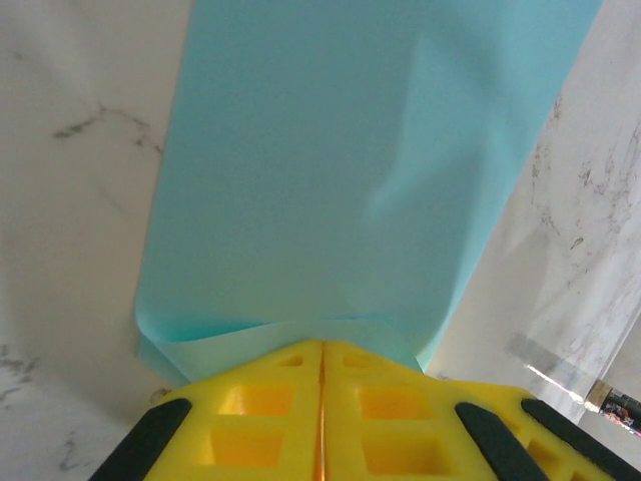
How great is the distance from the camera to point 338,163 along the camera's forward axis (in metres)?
0.074

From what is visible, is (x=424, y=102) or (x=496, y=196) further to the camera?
(x=496, y=196)

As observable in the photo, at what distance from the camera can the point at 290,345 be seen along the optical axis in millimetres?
85

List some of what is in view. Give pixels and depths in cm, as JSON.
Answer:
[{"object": "sheet", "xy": [351, 150], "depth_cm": 7.5}]

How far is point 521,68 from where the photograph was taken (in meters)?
0.101

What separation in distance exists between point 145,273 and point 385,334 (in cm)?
6.8

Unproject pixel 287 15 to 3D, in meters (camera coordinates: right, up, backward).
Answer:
(-0.005, 0.033, -0.057)

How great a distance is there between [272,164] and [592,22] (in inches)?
4.54

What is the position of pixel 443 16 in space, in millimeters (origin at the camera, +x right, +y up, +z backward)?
(24, 44, -76)

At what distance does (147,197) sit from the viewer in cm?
5.4

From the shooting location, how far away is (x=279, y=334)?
0.082 metres

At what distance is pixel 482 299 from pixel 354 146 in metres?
0.096

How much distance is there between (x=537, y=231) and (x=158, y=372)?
146 millimetres

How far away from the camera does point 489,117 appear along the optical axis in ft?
0.330

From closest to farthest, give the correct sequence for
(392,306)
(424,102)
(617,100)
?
(424,102), (392,306), (617,100)

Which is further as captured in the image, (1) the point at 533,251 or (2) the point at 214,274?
(1) the point at 533,251

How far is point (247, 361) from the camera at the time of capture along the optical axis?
78 millimetres

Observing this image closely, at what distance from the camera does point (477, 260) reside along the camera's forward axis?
0.128m
